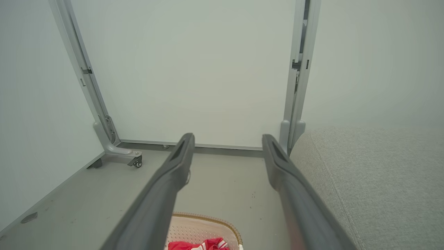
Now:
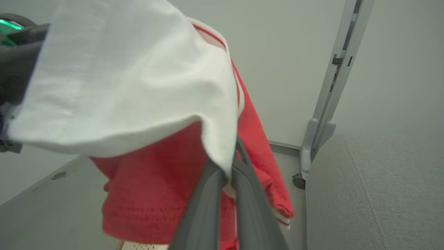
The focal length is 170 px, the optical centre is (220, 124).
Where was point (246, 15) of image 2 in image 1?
[208, 31]
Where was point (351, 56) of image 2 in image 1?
[307, 59]
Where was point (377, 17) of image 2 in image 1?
[324, 23]
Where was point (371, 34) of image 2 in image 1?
[321, 38]
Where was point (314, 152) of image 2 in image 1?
[290, 151]
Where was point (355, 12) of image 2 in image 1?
[305, 18]
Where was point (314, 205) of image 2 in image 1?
hidden
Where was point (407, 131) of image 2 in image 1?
[368, 119]
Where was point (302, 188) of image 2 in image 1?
hidden
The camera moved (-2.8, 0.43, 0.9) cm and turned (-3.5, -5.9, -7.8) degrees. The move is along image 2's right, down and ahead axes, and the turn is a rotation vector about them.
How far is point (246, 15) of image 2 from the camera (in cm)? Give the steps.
Match in image 1: (208, 31)
Lens distortion: small
With the camera's turn undone = (208, 31) rotated by (3.5, 5.9, 7.8) degrees = (239, 17)
Shift in x = 239 − 246 = -7 px, too small to triangulate
Depth by eye ≈ 64.9 cm
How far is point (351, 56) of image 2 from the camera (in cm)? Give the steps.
Match in image 1: (307, 59)
Lens distortion: small
With the camera's turn undone = (307, 59) rotated by (3.5, 5.9, 7.8) degrees = (343, 57)
Shift in x = 343 − 351 = -8 px, too small to triangulate
Depth by eye ≈ 59.6 cm
